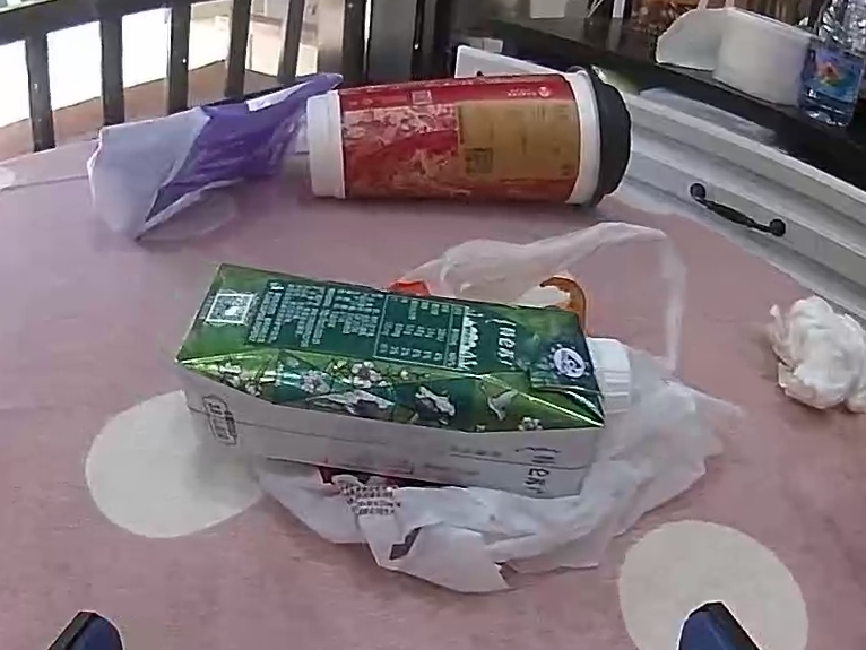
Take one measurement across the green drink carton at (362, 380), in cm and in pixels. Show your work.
Actual size ≈ 11.8 cm
Opposite edges: (177, 356), (604, 412)
Apparent size = √((604 − 177)² + (412 − 356)²) = 431 px
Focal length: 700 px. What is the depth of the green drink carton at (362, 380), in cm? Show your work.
Depth = focal length × actual size / apparent size = 700 × 11.8 / 431 = 19.2 cm
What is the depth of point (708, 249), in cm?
39.3
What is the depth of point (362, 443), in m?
0.20
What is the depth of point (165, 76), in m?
1.13
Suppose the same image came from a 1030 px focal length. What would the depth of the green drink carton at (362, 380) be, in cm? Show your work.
Depth = focal length × actual size / apparent size = 1030 × 11.8 / 431 = 28.2 cm
